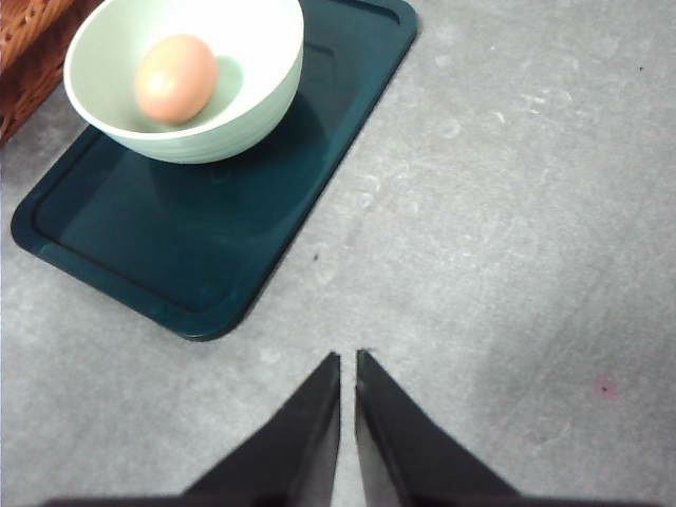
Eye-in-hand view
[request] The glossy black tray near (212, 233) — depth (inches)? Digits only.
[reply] 10.9
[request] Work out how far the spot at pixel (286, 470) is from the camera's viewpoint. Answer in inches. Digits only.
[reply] 2.9
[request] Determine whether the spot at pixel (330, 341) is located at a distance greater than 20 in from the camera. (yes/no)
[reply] No
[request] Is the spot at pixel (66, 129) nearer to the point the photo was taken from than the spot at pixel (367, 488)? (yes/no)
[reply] No
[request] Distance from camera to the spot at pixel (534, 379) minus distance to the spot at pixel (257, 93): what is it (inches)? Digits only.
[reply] -2.9
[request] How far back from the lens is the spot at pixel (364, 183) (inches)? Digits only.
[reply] 11.3
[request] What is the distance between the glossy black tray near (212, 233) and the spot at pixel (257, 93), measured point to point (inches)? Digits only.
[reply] 3.8
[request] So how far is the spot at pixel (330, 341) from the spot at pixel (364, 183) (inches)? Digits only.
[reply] 3.9
